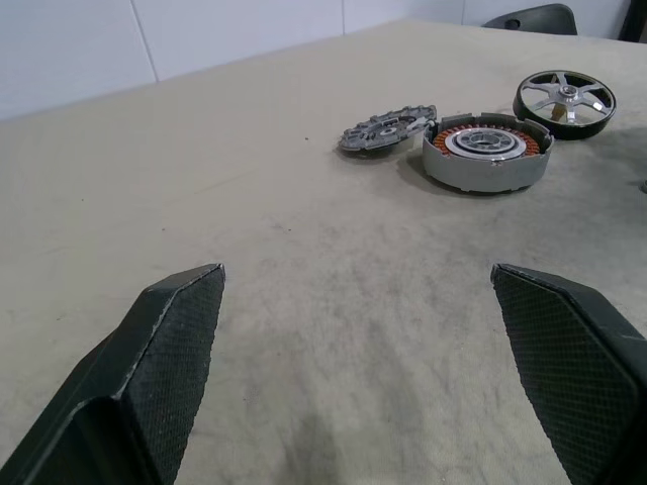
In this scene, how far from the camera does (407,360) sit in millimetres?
180

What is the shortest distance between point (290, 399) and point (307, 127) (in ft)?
0.955

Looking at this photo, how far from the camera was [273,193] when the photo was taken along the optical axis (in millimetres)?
304

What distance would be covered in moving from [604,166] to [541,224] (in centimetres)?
10.0

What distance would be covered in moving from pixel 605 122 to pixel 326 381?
323mm

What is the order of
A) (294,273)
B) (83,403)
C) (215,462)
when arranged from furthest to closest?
(294,273), (215,462), (83,403)

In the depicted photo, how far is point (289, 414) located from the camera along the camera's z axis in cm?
16.4

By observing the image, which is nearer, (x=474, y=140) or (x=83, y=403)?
(x=83, y=403)

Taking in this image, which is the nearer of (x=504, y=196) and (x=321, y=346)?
(x=321, y=346)

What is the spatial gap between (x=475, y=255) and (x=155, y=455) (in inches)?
7.99

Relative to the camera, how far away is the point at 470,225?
250 millimetres

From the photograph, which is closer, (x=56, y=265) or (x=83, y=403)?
(x=83, y=403)

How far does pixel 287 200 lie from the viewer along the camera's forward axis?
11.59 inches

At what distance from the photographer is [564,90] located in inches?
13.19

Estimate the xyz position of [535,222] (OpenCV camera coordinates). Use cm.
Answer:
(13.2, -1.3, 24.6)

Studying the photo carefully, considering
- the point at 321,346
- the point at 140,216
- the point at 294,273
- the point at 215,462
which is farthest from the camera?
the point at 140,216

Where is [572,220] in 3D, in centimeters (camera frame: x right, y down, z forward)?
(15.5, -1.4, 24.4)

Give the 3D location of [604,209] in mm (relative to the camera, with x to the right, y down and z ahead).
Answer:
(179, -22, 251)

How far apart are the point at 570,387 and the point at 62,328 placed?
236 mm

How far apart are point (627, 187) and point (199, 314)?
0.302m

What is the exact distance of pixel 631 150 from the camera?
12.12 inches

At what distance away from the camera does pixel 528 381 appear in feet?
0.285

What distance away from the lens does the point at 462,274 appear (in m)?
0.218
